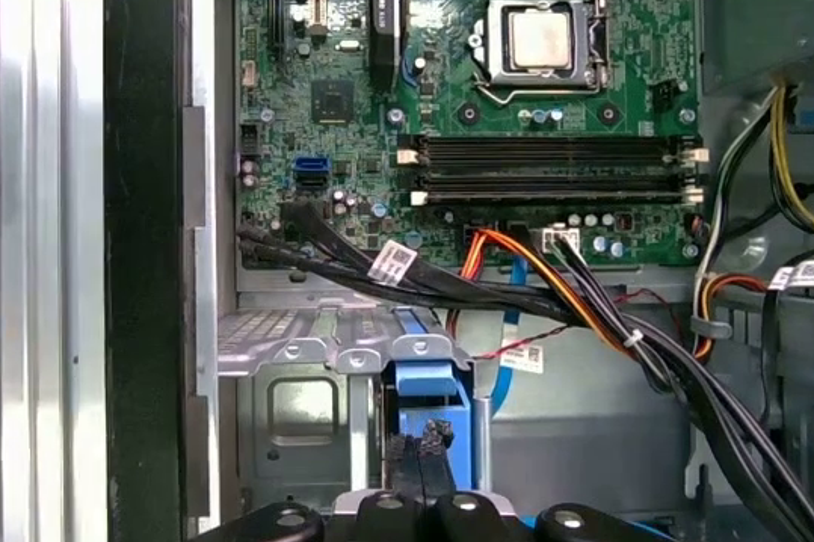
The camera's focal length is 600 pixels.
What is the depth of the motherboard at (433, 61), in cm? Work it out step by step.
True size ~ 24.4 cm
Edge pixels: (240, 61), (698, 61)
Size in the image = 698 - 240 = 458 px
Distance from the camera = focal length * true size / size in the image = 600 * 24.4 / 458 = 32.0 cm
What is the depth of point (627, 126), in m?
0.317
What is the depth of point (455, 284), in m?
0.244
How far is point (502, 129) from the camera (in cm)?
31.3
